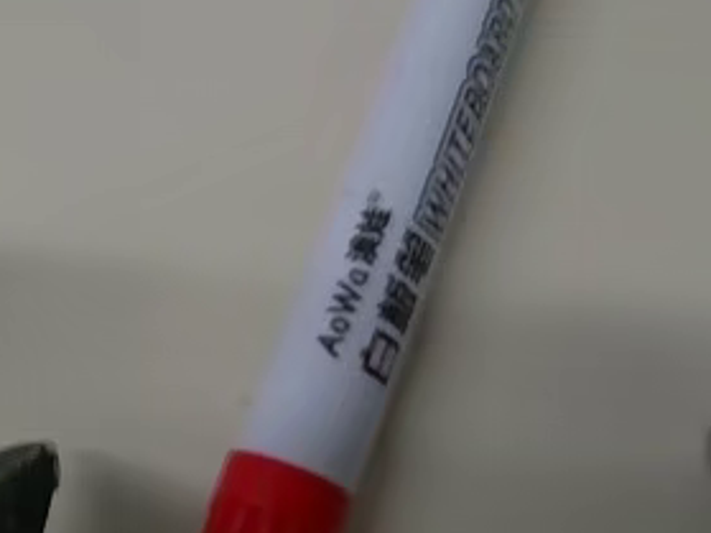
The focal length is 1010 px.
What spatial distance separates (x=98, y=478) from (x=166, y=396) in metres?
0.011

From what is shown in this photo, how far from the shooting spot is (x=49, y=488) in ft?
0.298

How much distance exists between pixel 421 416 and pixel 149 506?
1.18 inches

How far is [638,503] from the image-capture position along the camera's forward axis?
0.099 metres

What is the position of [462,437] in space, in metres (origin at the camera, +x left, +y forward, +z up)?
(-0.011, 0.104, -0.018)

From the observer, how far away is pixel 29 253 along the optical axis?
115 mm

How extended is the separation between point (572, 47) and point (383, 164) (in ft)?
0.104

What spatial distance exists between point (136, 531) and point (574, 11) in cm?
7.8

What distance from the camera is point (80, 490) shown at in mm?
103

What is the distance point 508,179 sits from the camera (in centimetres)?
11.6

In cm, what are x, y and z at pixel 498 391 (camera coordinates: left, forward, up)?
(-1.5, 10.6, -1.3)

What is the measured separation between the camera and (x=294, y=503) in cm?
9.3

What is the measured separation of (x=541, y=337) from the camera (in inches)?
4.24

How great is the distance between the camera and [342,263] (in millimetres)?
101

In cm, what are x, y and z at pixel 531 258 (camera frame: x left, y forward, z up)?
(-1.9, 11.2, 0.1)

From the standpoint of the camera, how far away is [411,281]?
10.3 cm
